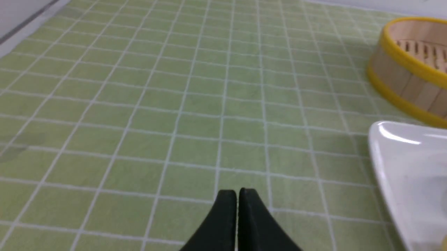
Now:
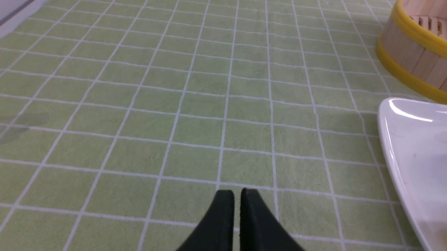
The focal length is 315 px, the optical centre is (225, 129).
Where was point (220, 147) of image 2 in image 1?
[216, 167]
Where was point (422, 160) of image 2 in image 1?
[411, 181]
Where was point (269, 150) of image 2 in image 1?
[264, 171]
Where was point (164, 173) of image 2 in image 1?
[161, 193]
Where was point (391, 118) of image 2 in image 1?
[382, 141]
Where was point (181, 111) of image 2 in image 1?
[177, 132]
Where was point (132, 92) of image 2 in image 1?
[130, 112]
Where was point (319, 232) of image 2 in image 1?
out of view
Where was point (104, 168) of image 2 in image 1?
[103, 187]
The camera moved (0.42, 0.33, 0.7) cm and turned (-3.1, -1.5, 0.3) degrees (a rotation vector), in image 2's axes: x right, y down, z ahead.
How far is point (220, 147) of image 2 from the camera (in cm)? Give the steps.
Match in image 1: (216, 167)
Lens distortion: small
Corrected for the turn = (216, 167) rotated by (3.1, 1.5, -0.3) degrees = (224, 150)
Shift in x = 224 - 220 = 4 px, too small to triangulate
Depth by eye: about 29.0 cm
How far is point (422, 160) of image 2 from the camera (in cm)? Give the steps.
Match in image 1: (411, 181)
Lens distortion: small
Corrected for the turn = (411, 181) rotated by (3.1, 1.5, -0.3) degrees = (421, 163)
Shift in y = 163 - 160 = 3 px, too small to triangulate
Depth by eye: about 29.5 cm
